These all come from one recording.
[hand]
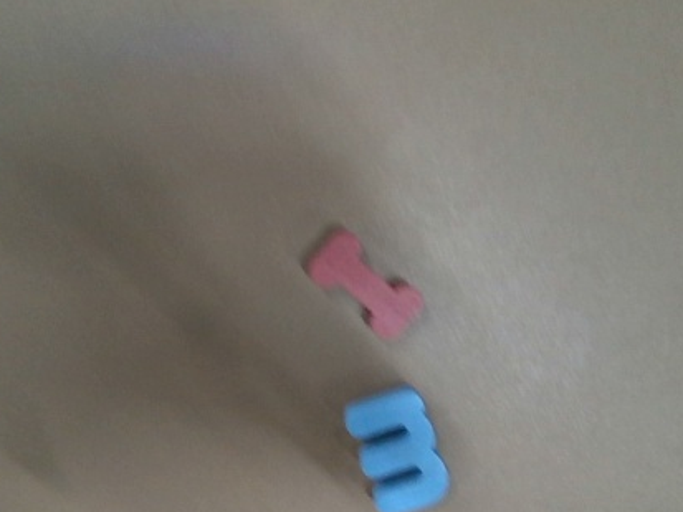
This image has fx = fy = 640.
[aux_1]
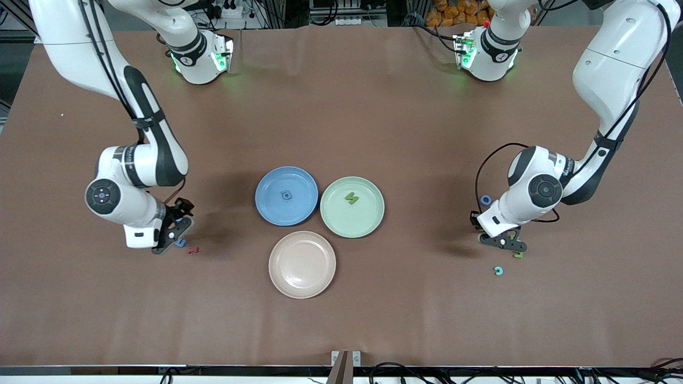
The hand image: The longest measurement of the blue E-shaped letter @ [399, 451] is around 3.8 centimetres.
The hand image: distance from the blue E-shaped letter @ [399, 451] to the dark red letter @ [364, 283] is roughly 5.2 centimetres
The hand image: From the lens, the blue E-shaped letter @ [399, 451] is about 19.4 centimetres away.
